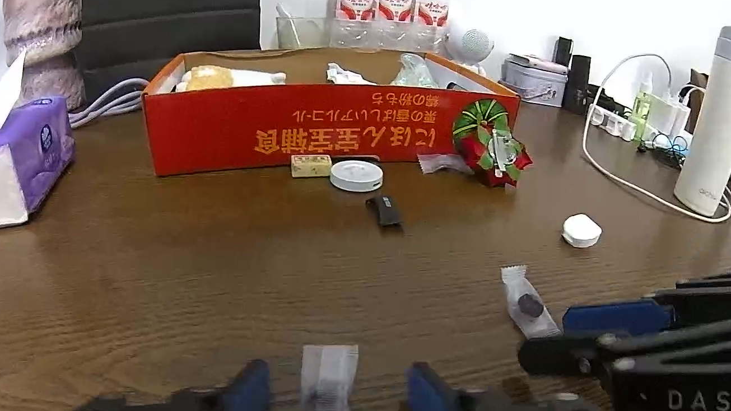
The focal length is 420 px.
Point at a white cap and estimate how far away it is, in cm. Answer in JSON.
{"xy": [581, 230], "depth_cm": 26.4}
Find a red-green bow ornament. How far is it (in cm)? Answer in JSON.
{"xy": [501, 157], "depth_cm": 32.4}
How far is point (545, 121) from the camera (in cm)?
55.2
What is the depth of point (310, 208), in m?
0.284
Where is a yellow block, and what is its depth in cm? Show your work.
Position in the image: (311, 166)
Opposite edges: (290, 166), (331, 166)
Span in the image = 331 - 290 = 41 px
Physical span ~ 3.1 cm
Depth = focal length * physical span / span in the image = 420 * 3.1 / 41 = 31.8 cm
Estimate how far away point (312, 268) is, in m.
0.232
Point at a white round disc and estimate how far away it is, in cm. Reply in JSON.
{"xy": [355, 174], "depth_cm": 31.3}
